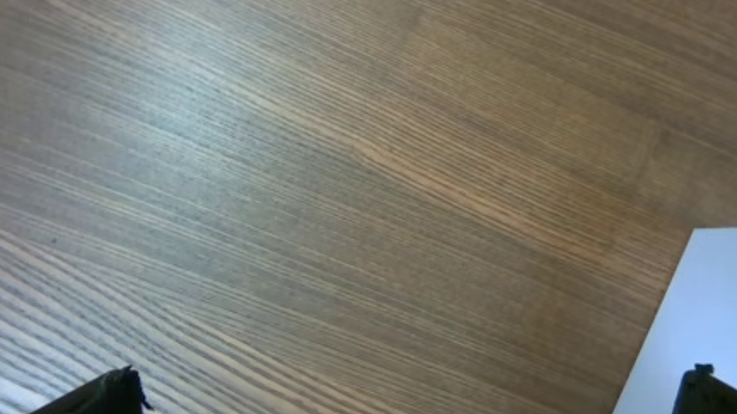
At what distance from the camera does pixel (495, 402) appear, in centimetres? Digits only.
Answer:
31.5
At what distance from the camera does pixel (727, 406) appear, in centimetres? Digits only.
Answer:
7.7
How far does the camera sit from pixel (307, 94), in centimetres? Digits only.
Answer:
32.8
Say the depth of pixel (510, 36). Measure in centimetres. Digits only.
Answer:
33.1
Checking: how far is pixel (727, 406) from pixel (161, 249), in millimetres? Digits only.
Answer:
298
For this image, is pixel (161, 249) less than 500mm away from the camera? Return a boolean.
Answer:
True
